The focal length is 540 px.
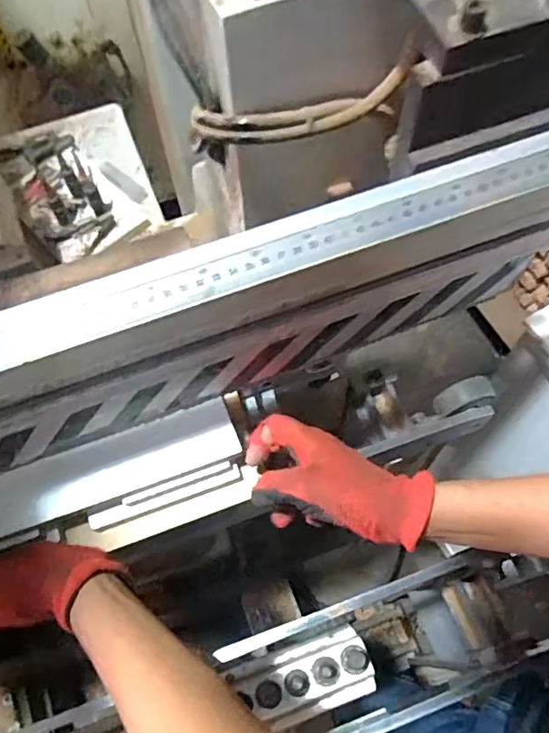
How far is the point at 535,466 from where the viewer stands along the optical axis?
78.4 centimetres

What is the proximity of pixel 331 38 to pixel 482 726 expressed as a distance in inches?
24.30

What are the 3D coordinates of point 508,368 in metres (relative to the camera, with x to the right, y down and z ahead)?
(0.315, 0.013, 0.731)

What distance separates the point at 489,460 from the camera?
879 mm

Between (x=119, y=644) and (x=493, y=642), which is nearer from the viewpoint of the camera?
(x=119, y=644)

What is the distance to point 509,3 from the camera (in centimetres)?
31.0

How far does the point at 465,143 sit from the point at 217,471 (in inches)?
11.86

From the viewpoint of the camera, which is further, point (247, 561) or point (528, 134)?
point (247, 561)

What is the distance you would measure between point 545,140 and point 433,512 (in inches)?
9.69

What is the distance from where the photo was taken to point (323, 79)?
39.6cm

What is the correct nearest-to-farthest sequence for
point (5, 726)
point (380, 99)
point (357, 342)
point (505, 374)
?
point (380, 99) → point (357, 342) → point (505, 374) → point (5, 726)

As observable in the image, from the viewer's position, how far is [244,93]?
15.25 inches

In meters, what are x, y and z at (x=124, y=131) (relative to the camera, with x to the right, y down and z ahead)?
(-0.225, -0.335, 0.885)

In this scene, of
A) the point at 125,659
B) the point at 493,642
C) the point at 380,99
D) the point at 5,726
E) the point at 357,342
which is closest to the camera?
the point at 125,659

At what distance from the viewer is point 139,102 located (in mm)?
1511

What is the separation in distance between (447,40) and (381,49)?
98mm

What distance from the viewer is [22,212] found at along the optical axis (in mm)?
778

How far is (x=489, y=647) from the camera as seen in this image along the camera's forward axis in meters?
0.498

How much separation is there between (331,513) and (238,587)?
2.332 ft

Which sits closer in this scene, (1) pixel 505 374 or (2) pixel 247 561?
(1) pixel 505 374

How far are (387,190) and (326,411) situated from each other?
0.344m

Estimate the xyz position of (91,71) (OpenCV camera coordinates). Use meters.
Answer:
(-0.418, -0.643, 1.370)

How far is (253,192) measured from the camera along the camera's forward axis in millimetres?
472
